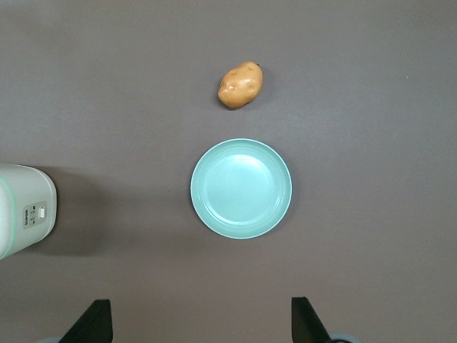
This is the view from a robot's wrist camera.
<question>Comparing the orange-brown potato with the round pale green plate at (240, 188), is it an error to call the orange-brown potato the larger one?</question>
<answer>yes</answer>
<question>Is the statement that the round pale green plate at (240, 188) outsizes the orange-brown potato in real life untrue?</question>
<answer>no</answer>
